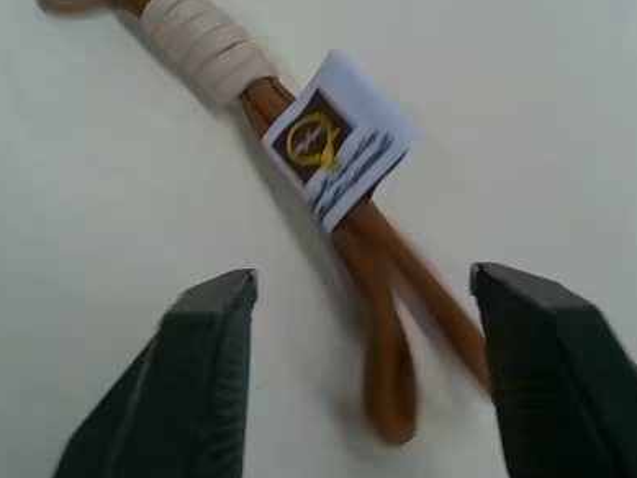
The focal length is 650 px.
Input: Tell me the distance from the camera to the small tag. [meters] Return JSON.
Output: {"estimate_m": 0.135}
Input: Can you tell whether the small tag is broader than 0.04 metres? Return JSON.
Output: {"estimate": false}
